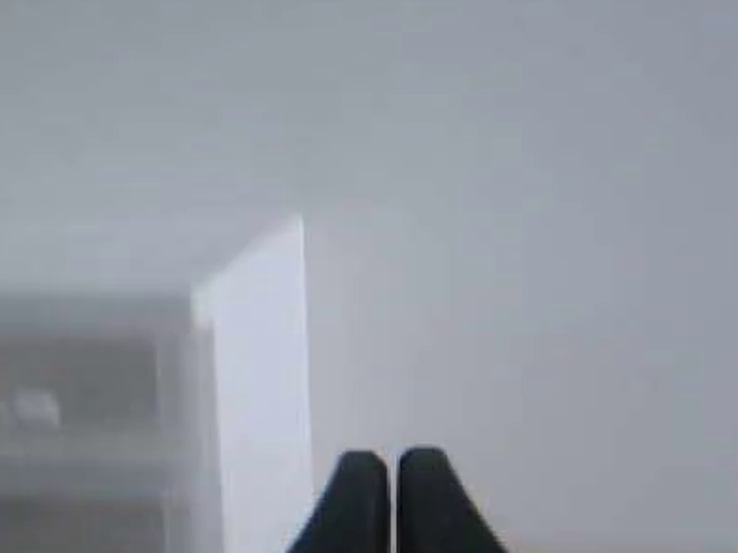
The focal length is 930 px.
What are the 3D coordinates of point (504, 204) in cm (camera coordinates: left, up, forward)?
(-9.6, 5.0, 65.0)

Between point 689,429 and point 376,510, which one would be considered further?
point 689,429

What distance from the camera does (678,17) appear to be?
0.609m

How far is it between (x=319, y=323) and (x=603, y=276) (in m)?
0.207

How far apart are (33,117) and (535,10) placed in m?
0.366

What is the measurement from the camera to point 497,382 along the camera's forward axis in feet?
2.218

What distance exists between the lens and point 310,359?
0.693 m

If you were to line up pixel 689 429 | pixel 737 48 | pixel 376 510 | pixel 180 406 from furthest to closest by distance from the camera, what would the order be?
pixel 689 429, pixel 737 48, pixel 180 406, pixel 376 510

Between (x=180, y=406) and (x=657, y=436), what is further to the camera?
(x=657, y=436)

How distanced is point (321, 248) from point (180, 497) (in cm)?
25.0

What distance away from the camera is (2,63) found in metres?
0.681

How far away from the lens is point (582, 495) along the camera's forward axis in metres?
0.683

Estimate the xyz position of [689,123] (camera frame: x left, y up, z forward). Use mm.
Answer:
(-217, 103, 622)

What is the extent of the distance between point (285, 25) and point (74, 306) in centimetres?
28.8

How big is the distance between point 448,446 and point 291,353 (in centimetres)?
14.3

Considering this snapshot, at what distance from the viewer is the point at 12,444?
1.570 ft

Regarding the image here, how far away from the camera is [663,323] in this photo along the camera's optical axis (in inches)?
25.62

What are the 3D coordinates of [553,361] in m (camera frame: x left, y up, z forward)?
(-0.133, -0.061, 0.667)

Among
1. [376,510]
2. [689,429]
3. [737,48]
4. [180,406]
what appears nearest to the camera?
[376,510]

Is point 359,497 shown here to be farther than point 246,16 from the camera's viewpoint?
No

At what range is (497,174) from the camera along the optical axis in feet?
2.121

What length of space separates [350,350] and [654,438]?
229 mm

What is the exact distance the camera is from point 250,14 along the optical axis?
0.648m
